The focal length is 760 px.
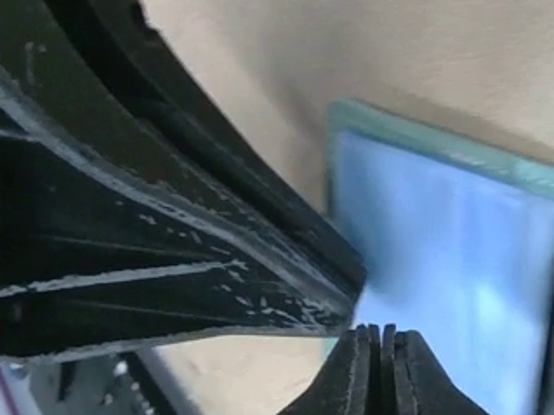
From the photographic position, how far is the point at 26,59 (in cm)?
12.4

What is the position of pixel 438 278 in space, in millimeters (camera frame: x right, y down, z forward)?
(39, 17, 176)

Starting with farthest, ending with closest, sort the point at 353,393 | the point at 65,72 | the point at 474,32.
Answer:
the point at 474,32
the point at 65,72
the point at 353,393

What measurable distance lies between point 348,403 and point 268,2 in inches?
5.72

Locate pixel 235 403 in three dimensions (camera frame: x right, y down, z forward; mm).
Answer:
(-15, 75, 298)

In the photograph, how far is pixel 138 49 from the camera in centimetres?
15.3

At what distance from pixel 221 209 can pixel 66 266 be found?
0.109 ft

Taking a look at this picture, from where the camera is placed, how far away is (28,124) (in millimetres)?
126

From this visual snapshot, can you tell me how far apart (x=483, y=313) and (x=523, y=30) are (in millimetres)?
63

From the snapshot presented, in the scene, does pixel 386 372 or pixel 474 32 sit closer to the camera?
pixel 386 372

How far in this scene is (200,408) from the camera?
32.6 centimetres

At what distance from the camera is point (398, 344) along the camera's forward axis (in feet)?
0.43

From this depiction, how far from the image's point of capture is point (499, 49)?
15.4cm

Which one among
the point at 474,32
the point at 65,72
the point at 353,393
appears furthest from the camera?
the point at 474,32

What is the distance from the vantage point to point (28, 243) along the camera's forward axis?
0.527 feet

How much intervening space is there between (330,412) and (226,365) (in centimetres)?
20.4

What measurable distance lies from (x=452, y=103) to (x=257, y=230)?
5.3 centimetres

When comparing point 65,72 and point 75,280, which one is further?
point 75,280

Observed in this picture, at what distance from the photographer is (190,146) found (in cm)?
15.9

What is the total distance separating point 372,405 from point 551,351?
0.06 metres

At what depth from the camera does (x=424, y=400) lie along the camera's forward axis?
99 mm

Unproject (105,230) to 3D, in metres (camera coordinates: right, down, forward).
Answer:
(-0.034, 0.004, 0.160)

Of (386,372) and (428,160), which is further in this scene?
(428,160)
